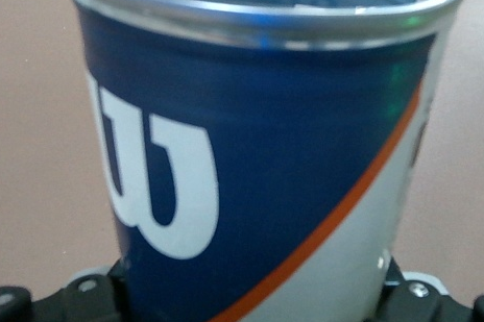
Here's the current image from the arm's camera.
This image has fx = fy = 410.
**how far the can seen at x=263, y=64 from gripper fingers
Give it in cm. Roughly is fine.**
Distance is 12 cm.

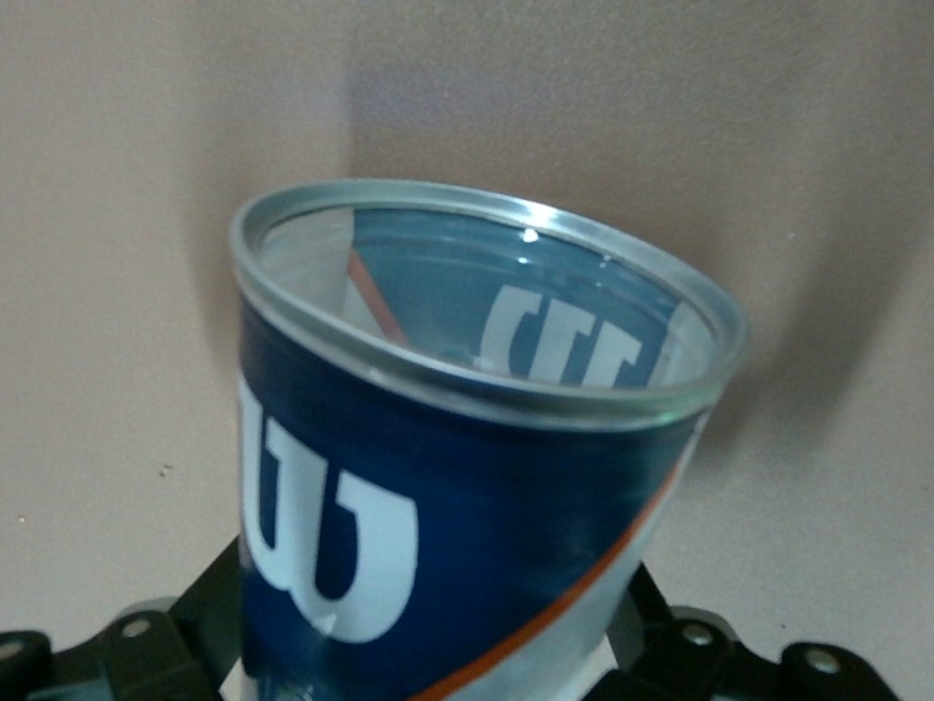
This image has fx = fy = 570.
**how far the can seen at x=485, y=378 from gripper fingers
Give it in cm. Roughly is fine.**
Distance is 10 cm.

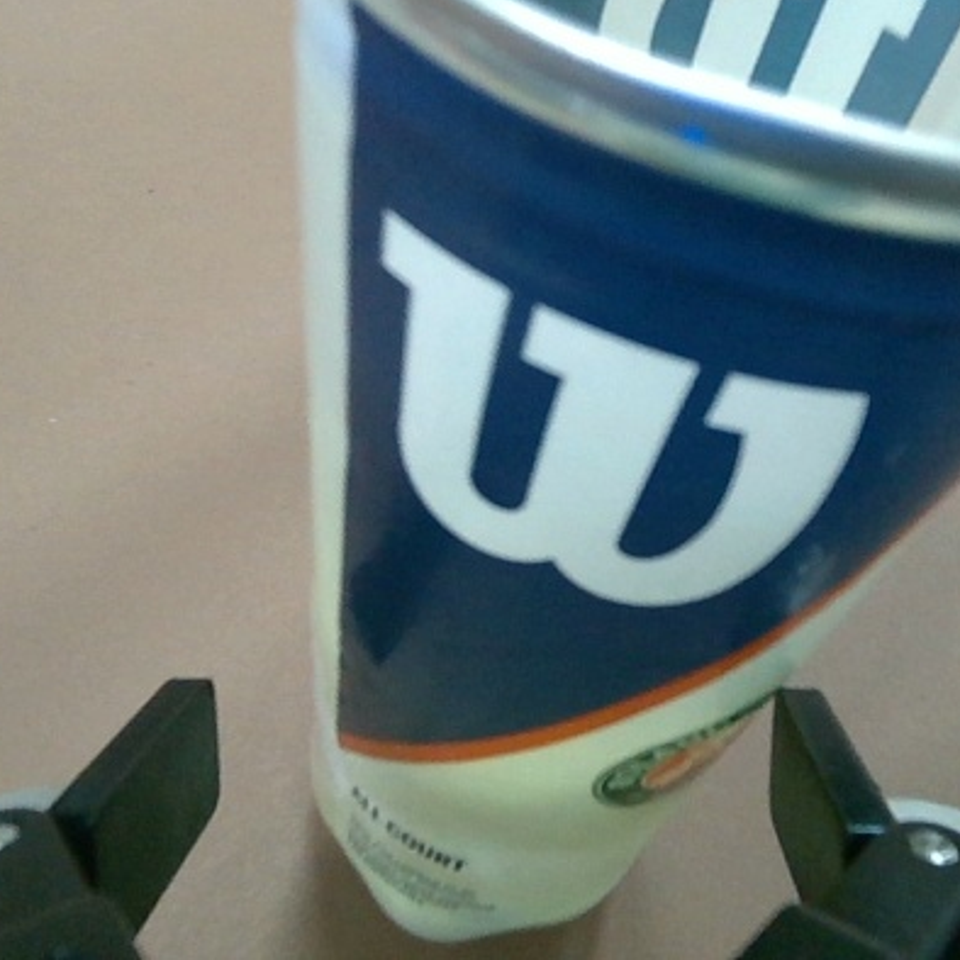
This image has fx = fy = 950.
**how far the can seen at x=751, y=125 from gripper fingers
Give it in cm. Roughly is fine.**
Distance is 13 cm.

